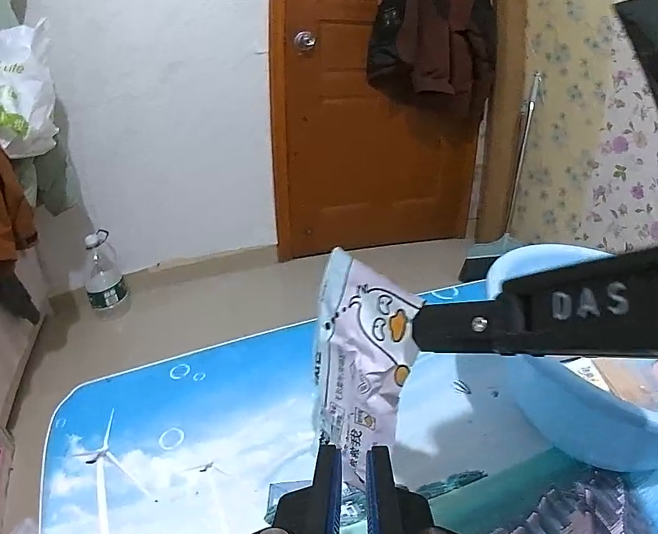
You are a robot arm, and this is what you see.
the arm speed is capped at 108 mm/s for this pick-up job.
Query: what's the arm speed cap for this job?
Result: the arm speed is capped at 108 mm/s.
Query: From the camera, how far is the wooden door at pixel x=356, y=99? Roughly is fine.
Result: 1.5 meters.
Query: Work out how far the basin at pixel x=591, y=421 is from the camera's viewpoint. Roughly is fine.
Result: 0.2 meters.
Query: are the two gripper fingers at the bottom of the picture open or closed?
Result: they're slightly open, with a small gap between them.
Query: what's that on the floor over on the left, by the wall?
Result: it's a clear plastic bottle with a dark label.
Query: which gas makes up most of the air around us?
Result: nitrogen makes up most of the air.
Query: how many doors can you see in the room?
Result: there's one door.
